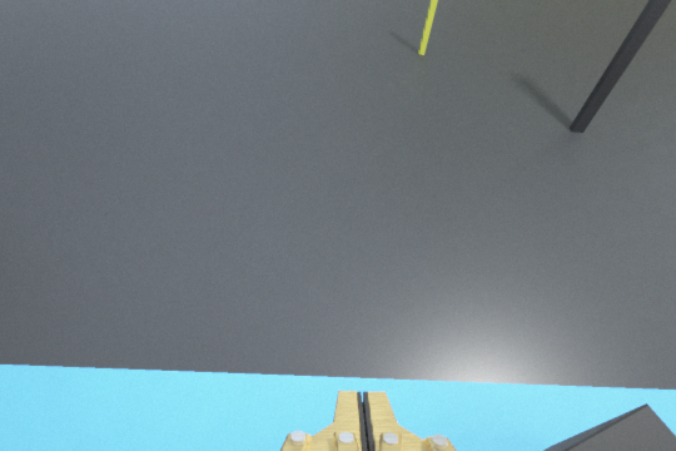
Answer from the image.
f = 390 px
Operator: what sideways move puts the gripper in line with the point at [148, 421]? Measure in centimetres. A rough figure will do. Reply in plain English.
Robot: To be in line with the point at [148, 421], the fingertips should slide 11cm left.
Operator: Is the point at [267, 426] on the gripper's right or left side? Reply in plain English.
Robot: The side of the gripper that the point at [267, 426] is on is the left.
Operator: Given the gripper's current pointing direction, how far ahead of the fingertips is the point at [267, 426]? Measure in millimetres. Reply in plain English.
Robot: In the gripper's forward direction, the gap from the tips to the point at [267, 426] measures 53mm.
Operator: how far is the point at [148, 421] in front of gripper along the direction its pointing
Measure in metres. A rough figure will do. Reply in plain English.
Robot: The gripper's remaining advance to be level with the point at [148, 421] is 0.05m.
